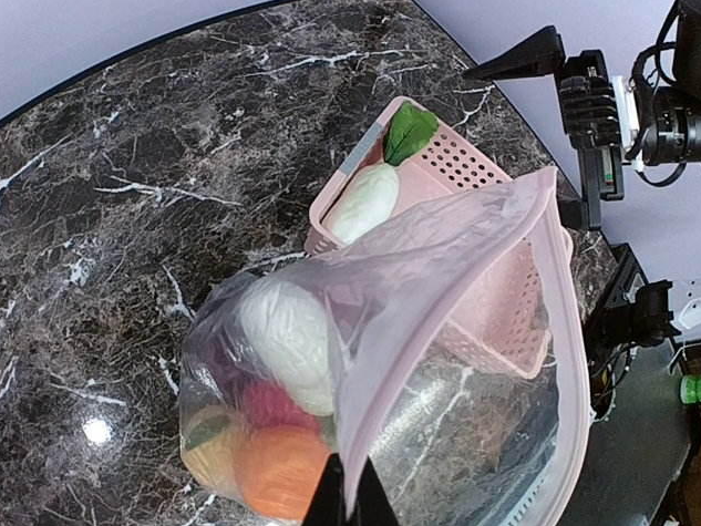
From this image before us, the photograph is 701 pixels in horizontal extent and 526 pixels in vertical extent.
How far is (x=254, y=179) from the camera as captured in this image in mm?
411

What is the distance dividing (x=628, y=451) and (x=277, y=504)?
64.5 cm

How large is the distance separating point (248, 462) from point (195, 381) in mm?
114

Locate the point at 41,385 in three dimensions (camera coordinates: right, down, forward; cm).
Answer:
(-30.6, 12.2, 27.6)

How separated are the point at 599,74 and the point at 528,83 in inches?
18.97

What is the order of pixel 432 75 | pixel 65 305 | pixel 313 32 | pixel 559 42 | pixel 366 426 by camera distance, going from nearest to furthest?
pixel 366 426 → pixel 559 42 → pixel 65 305 → pixel 313 32 → pixel 432 75

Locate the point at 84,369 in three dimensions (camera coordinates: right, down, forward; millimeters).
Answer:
(-259, 104, 298)

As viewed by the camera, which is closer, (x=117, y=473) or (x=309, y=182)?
(x=117, y=473)

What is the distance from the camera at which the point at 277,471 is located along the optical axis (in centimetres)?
22.2

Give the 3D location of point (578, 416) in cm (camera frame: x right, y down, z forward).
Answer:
(9.2, 6.1, 12.5)

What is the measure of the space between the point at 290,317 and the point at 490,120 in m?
0.538

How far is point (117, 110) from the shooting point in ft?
1.234

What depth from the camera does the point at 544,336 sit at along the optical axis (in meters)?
0.382

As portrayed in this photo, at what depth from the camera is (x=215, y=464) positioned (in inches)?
10.20

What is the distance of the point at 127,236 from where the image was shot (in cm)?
34.7

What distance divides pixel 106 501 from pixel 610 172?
1.661 feet

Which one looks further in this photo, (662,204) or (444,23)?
(444,23)

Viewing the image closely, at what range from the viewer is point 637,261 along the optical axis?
0.638m

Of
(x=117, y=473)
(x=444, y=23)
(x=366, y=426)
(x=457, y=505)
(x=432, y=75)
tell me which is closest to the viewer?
(x=366, y=426)

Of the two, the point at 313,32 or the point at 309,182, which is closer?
the point at 309,182

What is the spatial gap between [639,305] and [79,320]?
2.337 ft

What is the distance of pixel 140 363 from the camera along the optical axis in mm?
320

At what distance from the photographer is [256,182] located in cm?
41.1
